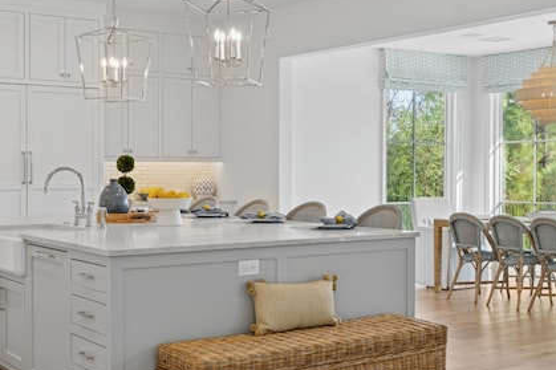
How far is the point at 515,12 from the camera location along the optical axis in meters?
6.13

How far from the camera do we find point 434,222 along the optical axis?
852cm

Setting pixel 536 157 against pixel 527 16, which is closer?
pixel 527 16

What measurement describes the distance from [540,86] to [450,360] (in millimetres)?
3645

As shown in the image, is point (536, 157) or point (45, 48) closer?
point (45, 48)

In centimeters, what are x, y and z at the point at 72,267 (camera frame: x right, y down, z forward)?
(-96, 38, 399)

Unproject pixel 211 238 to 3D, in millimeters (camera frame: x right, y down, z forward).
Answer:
(-330, 264, 4244)

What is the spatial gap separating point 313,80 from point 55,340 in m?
5.57

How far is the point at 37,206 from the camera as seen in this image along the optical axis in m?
8.10

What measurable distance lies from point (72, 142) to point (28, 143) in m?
0.42

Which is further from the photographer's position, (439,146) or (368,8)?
(439,146)

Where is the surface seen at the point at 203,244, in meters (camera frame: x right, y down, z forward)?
(-0.34, 0.27, 3.87)

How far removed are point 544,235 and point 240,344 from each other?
452cm

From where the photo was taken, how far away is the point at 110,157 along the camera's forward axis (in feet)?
28.4

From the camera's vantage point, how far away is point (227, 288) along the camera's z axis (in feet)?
13.0

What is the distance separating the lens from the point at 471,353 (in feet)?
18.3

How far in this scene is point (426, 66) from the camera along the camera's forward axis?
10.4 m

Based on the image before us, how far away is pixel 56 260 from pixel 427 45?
6.69 m

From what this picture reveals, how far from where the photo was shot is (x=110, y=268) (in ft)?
11.9

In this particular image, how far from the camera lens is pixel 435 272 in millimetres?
8572

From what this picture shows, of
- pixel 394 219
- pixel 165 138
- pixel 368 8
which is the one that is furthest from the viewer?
pixel 165 138

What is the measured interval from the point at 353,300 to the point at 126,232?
130cm

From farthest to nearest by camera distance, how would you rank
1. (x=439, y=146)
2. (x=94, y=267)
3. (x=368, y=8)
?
(x=439, y=146) > (x=368, y=8) > (x=94, y=267)
